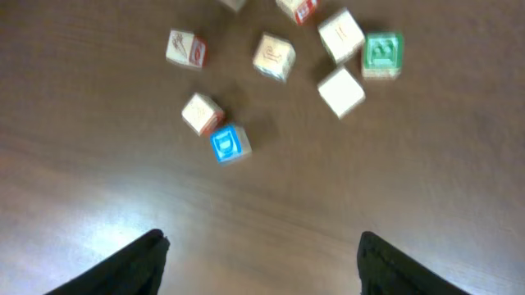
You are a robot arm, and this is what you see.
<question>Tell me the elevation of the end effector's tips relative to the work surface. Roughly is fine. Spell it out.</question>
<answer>Nineteen centimetres</answer>
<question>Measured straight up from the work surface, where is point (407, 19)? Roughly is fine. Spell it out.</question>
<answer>Zero centimetres</answer>
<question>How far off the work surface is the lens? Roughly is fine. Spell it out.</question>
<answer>Twenty-eight centimetres</answer>
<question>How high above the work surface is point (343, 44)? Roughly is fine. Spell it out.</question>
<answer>Three centimetres</answer>
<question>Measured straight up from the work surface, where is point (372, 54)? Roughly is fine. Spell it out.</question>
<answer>Three centimetres</answer>
